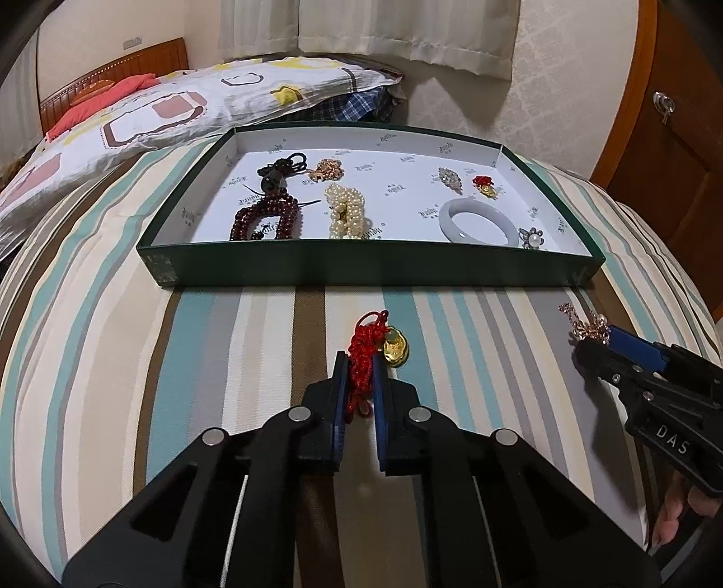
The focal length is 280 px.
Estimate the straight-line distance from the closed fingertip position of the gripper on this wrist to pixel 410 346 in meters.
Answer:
0.028

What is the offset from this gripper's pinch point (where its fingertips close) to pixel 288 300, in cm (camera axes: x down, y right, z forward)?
(-3.0, -4.0, 2.0)

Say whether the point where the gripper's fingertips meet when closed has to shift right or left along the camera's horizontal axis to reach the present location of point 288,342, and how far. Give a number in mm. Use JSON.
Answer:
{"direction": "left", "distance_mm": 37}

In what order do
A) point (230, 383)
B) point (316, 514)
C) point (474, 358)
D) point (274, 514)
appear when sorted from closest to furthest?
1. point (274, 514)
2. point (316, 514)
3. point (230, 383)
4. point (474, 358)

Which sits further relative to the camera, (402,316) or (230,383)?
(402,316)

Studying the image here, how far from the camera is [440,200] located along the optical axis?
0.234m

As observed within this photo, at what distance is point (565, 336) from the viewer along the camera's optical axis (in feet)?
0.491

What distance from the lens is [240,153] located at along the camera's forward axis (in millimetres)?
271

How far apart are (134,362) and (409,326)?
0.514ft

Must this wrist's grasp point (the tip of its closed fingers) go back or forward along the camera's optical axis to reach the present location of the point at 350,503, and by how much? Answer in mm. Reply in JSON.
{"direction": "back", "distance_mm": 42}

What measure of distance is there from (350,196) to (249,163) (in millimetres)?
150

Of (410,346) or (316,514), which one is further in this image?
(410,346)

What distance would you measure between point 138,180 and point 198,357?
28.5 centimetres

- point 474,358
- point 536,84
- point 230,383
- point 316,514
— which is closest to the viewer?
point 316,514

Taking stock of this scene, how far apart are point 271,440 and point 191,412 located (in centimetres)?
7.2

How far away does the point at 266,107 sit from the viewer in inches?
20.85

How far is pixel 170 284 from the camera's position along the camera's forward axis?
145 millimetres

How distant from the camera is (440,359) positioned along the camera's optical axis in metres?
0.136

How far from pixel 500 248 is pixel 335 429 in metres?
0.128

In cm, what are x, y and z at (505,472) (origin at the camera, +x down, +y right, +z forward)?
(4.3, 3.4, 5.0)

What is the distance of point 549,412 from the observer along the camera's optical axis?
0.381 feet

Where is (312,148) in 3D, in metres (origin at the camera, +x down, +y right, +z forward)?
(-0.162, -0.056, 0.282)

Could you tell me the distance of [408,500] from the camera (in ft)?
0.296

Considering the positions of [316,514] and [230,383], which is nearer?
[316,514]

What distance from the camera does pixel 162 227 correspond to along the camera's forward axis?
0.480 feet

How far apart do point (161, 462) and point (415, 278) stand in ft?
0.548

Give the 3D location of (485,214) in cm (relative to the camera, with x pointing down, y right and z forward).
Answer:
(-6.9, 11.0, 22.3)
